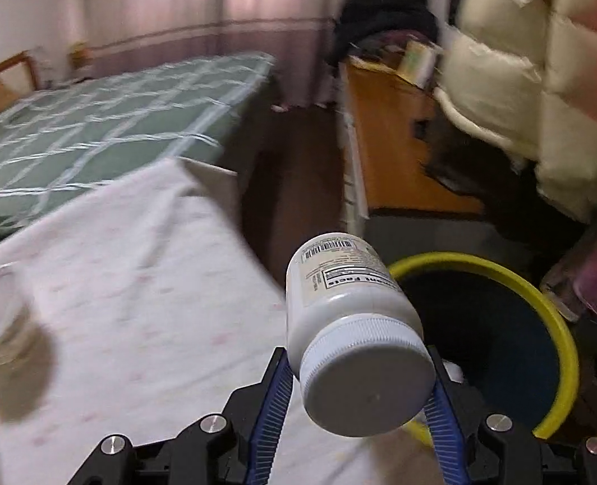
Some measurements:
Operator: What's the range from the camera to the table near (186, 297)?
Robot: 269 millimeters.
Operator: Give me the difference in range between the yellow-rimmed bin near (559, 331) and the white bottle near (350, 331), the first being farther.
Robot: 184 millimeters.
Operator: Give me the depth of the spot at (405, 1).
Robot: 1929 millimeters.
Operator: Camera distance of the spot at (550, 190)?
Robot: 305 millimeters.
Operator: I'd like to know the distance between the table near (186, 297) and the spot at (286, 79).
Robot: 2722 millimeters.
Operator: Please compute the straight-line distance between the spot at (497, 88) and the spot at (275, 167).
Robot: 1877 millimeters.
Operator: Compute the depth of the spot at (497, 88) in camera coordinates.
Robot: 323 millimeters.
